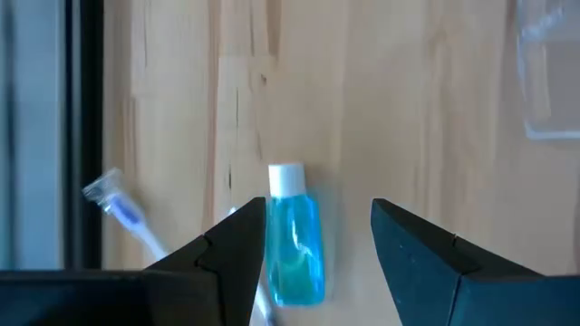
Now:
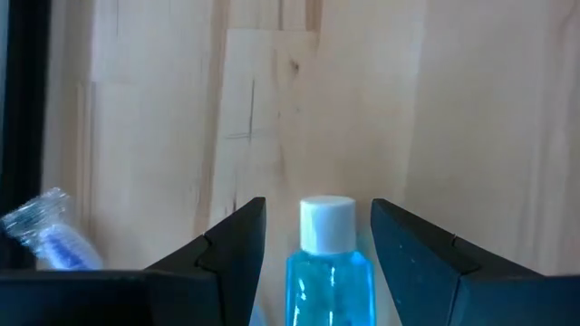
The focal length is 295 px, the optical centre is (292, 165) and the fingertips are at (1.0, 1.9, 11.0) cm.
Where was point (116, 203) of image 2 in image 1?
[153, 178]
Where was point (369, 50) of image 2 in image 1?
[311, 66]
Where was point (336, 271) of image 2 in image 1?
[292, 206]
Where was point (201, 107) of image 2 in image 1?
[204, 110]
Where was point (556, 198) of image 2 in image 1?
[437, 157]
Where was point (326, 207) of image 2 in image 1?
[284, 167]
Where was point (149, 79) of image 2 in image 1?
[170, 93]
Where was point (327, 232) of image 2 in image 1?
[286, 183]
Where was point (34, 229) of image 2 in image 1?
[103, 196]
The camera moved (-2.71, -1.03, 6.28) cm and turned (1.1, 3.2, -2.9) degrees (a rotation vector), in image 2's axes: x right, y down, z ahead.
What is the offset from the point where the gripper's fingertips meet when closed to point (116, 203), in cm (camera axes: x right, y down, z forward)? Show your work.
Match in image 1: (153, 178)
Lens distortion: small
With the camera's turn undone = (153, 178) rotated by (-1.1, -3.2, 2.9) degrees = (132, 176)
Shift in y = 176 - 203 = -27 px
Pixels from centre = 176 - 165 = 11 px
Depth = (focal length · move down - pixels from centre · move ahead) / shift = (295 · (-1.03) - 11 · 6.28) / (-27) = (-303.85 - 69.08) / (-27) = -372.93 / (-27) = 13.8 cm
Right of the camera = (x - centre x) · depth / focal length = (116 - 292) · 13.8 / 295 = -8.2 cm
Down from the camera = (y - centre y) · depth / focal length = (203 - 165) · 13.8 / 295 = 1.8 cm
From the fingertips = (right, down, depth) - fingertips = (-8.2, 1.8, 13.8) - (1.0, 1.9, 11.0) = (-9.2, -0.1, 2.8) cm
Between the fingers? no
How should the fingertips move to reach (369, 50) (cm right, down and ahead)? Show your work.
Match in image 1: (311, 66)
Lens distortion: small
With the camera's turn undone = (311, 66) rotated by (-1.1, -3.2, 2.9) degrees = (299, 73)
Shift in x = 299 - 369 = -70 px
Pixels from centre = 299 - 292 = 7 px
Depth = (focal length · move right - pixels from centre · move ahead) / shift = (295 · (-2.71) - 7 · 6.28) / (-70) = (-799.45 - 43.96) / (-70) = -843.41 / (-70) = 12.0 cm
Right of the camera = (x - centre x) · depth / focal length = (369 - 292) · 12.0 / 295 = 3.1 cm
Down from the camera = (y - centre y) · depth / focal length = (50 - 165) · 12.0 / 295 = -4.7 cm
From the fingertips = (right, down, depth) - fingertips = (3.1, -4.7, 12.0) - (1.0, 1.9, 11.0) = (2.1, -6.6, 1.0) cm
Between the fingers? no
